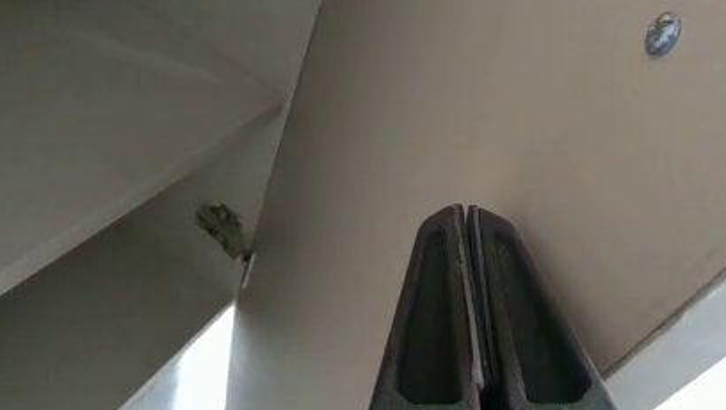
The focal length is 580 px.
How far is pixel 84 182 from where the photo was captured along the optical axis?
37.3cm

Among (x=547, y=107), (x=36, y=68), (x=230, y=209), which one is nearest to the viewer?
(x=547, y=107)

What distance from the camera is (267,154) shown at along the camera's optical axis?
20.33 inches

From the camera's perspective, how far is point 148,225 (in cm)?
63.7

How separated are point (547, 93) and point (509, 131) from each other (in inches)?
0.65

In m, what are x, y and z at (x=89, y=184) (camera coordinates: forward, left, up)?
(0.373, 0.165, 0.012)

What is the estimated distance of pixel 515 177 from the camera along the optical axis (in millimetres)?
152

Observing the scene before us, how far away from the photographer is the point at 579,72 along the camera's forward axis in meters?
0.135

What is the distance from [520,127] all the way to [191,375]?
0.655 m

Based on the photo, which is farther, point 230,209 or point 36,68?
point 230,209

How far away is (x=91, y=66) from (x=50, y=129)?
0.072 m

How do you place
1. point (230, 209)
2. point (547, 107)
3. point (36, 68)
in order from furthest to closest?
point (230, 209), point (36, 68), point (547, 107)

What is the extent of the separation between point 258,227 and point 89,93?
18.2cm

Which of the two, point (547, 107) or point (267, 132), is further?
point (267, 132)

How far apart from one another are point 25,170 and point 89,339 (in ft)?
0.823

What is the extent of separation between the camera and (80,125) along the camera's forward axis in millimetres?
403

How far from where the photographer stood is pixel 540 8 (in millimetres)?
157

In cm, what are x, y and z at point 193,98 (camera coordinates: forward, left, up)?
(45.6, 12.5, 7.8)

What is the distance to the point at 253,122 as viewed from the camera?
468 millimetres

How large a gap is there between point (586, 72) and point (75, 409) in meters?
0.526

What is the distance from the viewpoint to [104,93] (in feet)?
1.414

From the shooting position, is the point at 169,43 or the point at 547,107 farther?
the point at 169,43

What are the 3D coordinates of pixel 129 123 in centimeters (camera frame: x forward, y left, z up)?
(41.8, 15.8, 5.4)
